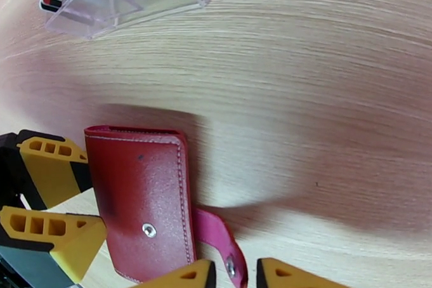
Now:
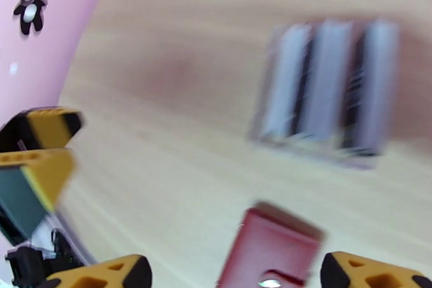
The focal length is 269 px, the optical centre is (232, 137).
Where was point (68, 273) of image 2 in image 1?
on the gripper
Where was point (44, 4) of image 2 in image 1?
out of view
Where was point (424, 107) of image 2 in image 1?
out of view
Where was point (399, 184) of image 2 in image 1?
[312, 3]
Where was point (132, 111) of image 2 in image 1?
[13, 69]
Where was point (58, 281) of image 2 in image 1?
on the gripper
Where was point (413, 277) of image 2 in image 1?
on the gripper
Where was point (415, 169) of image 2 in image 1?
out of view
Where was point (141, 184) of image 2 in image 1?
hidden
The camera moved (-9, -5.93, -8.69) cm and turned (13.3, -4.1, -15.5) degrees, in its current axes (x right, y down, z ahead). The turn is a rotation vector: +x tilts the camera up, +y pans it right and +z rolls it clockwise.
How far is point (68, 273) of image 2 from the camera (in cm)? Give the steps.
Match in image 1: it moves with the camera, so can't triangulate
Depth by eye ≈ 6.6 cm
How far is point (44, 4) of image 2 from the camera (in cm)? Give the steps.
Match in image 1: out of view, so can't triangulate
Depth by eye ≈ 43.7 cm
